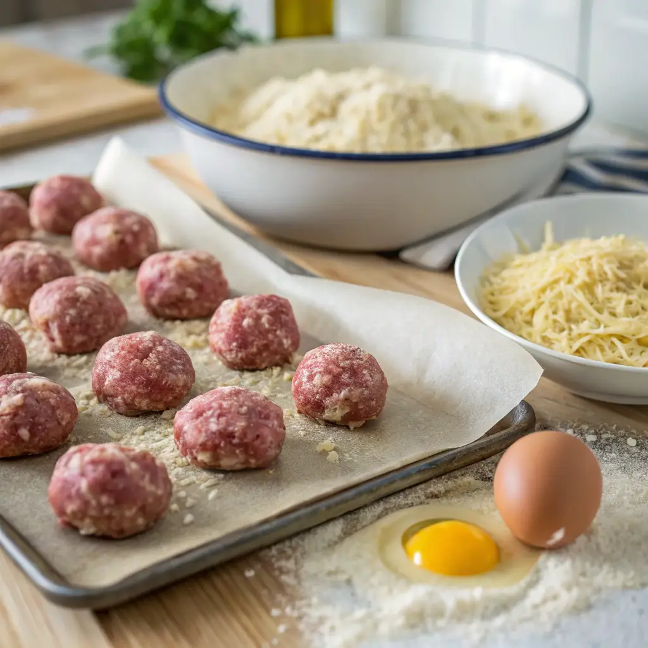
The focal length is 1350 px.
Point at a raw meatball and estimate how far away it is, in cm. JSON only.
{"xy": [109, 490], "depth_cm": 56.4}
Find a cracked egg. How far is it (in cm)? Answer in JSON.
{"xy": [452, 548], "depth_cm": 56.7}
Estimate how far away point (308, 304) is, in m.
0.74
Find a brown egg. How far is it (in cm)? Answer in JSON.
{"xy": [547, 489], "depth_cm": 55.5}
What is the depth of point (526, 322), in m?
0.69
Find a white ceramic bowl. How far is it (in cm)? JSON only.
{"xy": [371, 178], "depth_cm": 76.1}
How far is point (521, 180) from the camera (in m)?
0.80
